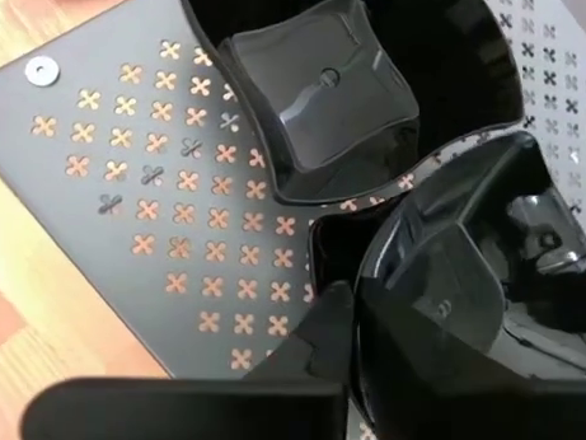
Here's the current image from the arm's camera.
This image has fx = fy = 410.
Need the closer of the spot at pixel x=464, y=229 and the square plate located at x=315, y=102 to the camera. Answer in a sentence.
The spot at pixel x=464, y=229 is closer.

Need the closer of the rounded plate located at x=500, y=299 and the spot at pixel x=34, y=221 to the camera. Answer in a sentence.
The rounded plate located at x=500, y=299 is closer.

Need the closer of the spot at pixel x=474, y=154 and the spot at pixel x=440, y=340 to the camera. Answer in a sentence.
The spot at pixel x=440, y=340 is closer.

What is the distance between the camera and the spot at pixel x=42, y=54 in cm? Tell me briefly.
Around 13.6 centimetres.

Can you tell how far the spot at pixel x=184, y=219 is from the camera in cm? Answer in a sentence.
That's 13.6 centimetres.

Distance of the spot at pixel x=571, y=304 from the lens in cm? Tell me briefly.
Estimated at 12.6 centimetres.

